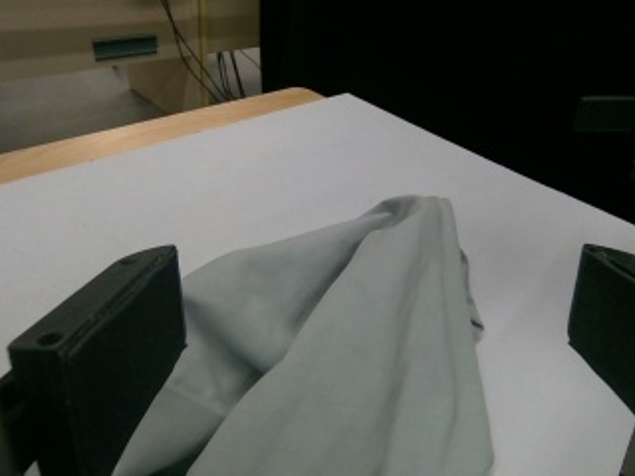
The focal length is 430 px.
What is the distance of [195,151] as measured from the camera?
478mm

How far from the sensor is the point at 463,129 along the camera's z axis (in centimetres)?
100.2

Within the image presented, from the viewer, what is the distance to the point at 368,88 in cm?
115.4

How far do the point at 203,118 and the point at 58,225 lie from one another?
269 millimetres

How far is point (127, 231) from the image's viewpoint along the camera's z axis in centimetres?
36.5

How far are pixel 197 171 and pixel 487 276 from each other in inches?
11.84

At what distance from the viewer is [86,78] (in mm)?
1925

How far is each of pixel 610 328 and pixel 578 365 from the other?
0.271 metres

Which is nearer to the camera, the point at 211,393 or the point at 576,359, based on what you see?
the point at 211,393

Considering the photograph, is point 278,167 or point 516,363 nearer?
point 516,363

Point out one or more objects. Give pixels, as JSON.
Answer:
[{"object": "cloth", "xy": [346, 336]}]

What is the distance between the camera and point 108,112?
1706 millimetres

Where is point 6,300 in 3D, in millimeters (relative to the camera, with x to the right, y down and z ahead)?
(-210, 42, 296)

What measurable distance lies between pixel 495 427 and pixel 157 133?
0.471 metres

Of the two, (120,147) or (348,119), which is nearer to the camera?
(120,147)

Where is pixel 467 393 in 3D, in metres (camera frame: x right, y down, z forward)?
(0.094, 0.098, 0.266)

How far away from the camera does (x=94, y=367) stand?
0.061m

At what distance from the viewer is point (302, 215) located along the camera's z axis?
1.353 ft
